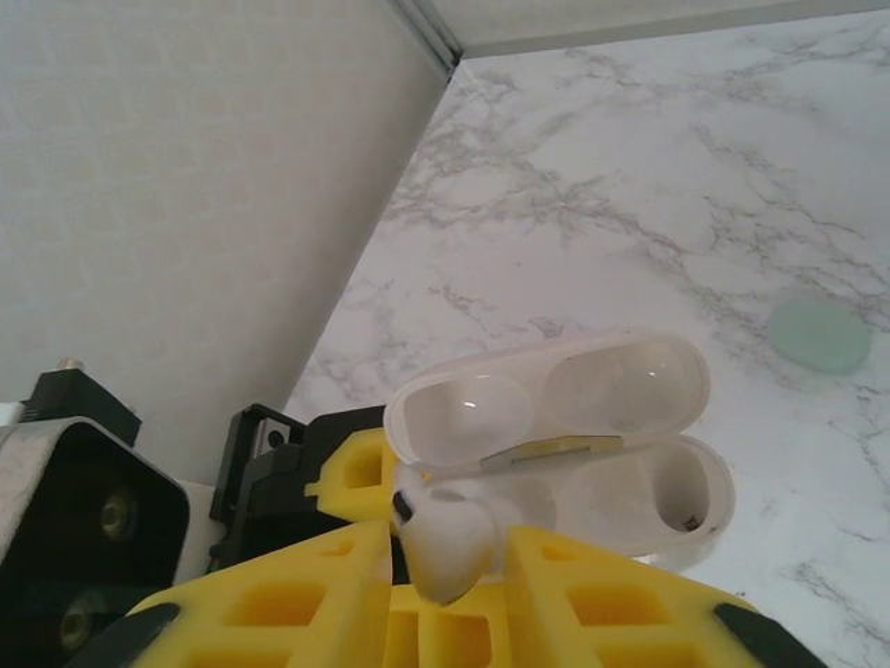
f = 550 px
**Which way does the pale green disc have to go in the picture to reach the white earbud? Up or down?
(A) up
(B) down**
B

**Which way, closer to the camera or farther from it, must the pale green disc be carried to arrive at the charging case @ (598, 461)?
(A) farther
(B) closer**
B

**In this shot from the gripper camera, is the charging case @ (598, 461) misaligned by more than 1.9 centimeters from the direction the gripper points?
(A) No
(B) Yes**
B

**Where is the charging case @ (598, 461) relative to the white earbud in the image, left or right?
(A) left
(B) right**
B

**From the wrist camera's view, toward which side should the pale green disc be moved to get in line with the gripper?
(A) left
(B) right**
A

**Along the camera's depth axis, is the white earbud farther or closer than the pale green disc?
(A) closer
(B) farther**
A

